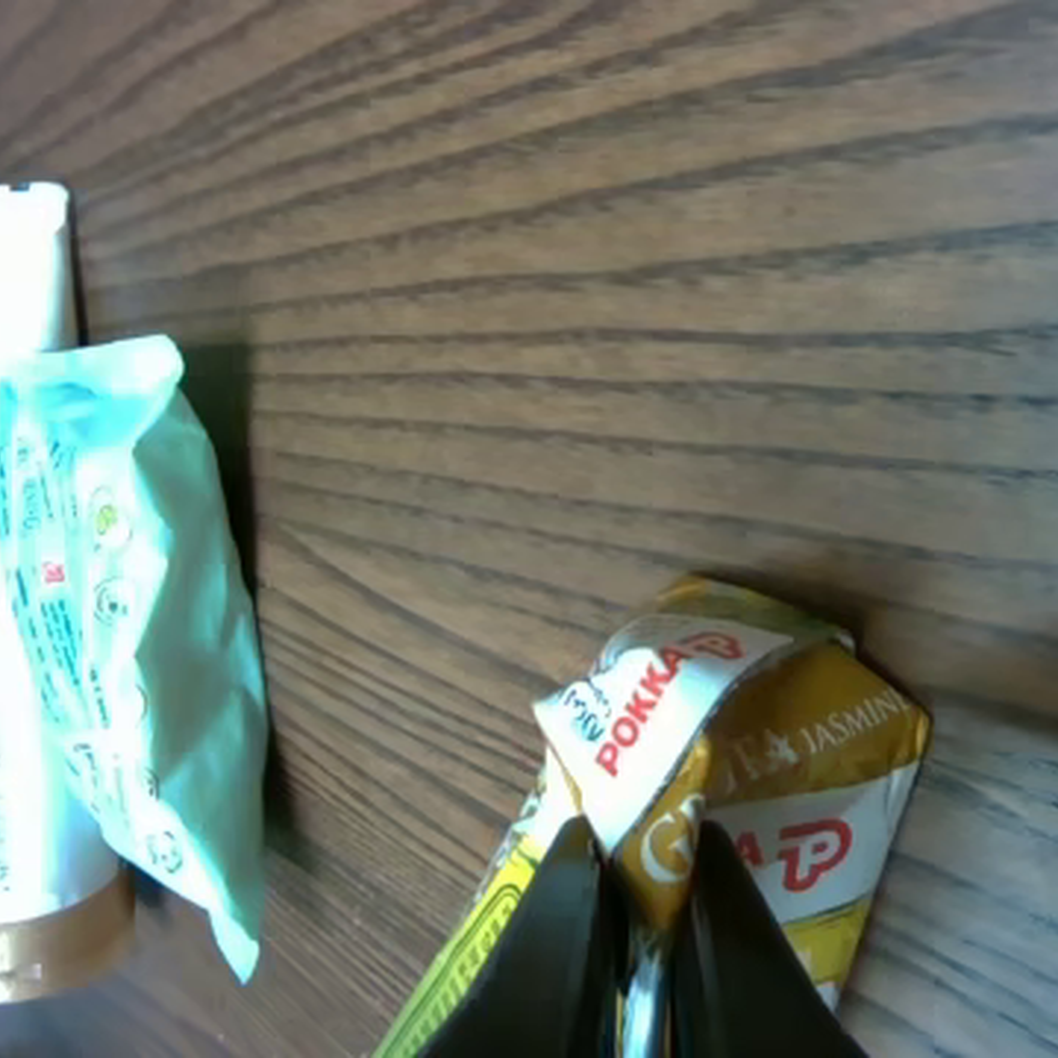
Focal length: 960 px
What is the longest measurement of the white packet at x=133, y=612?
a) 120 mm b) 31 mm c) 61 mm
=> a
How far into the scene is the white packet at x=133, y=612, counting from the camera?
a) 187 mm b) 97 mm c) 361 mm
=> a
